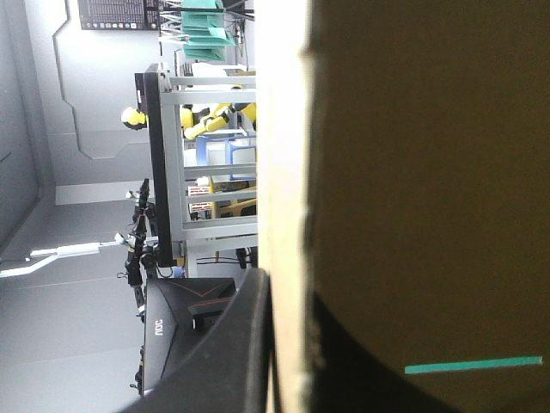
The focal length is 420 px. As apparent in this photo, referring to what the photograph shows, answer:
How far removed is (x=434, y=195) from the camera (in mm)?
89

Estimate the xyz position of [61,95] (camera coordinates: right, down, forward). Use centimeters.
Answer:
(-217.6, -93.4, 444.6)

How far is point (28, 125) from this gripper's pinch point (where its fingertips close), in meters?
5.07

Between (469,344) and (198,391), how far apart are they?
0.212 feet

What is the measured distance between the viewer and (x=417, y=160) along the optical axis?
0.09 m

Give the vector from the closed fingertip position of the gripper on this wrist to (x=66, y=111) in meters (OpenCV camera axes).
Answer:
(-2.157, -0.808, 4.391)

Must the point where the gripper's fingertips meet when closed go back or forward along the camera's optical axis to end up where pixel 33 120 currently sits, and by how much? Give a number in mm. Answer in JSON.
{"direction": "forward", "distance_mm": 4335}

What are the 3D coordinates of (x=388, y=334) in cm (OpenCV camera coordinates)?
(2.6, 3.3, 9.3)

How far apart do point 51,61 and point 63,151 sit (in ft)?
3.06

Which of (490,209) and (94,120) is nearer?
(490,209)

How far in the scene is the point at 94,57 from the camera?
441.0cm

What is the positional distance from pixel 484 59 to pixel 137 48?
4846 millimetres

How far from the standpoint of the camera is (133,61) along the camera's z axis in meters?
4.52

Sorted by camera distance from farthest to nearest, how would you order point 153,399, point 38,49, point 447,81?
point 38,49 > point 447,81 > point 153,399

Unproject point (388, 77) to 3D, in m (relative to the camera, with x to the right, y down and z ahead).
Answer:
(0.023, -0.021, 0.084)

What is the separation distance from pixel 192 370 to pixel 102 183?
5146mm

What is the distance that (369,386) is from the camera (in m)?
0.06

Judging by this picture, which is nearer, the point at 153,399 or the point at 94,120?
the point at 153,399

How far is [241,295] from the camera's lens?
0.10 metres

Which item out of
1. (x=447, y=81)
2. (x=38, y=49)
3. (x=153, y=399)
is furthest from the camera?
(x=38, y=49)

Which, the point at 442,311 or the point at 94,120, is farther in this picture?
the point at 94,120

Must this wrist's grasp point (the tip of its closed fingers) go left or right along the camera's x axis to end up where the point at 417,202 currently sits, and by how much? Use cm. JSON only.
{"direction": "right", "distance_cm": 2.9}

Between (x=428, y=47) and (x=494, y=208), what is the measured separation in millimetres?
37

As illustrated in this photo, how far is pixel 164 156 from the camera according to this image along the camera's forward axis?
64.49 inches

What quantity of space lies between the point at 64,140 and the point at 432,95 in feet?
16.65

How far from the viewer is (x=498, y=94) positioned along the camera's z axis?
3.34 inches

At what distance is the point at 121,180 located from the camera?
4.89 m
